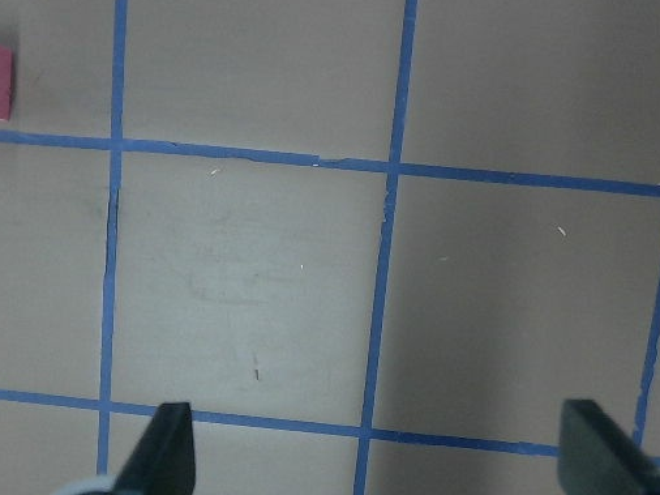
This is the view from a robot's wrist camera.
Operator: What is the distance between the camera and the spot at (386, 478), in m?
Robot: Estimated at 0.551 m.
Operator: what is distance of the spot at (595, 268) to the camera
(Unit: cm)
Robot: It's roughly 52.0 cm from the lens.
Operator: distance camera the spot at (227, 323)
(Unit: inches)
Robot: The depth is 21.3 in.
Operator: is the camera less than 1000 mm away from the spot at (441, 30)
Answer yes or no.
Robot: yes
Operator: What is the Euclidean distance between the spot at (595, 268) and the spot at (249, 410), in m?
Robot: Estimated: 0.328 m.
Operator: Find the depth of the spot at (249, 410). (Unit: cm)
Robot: Close to 55.1 cm.
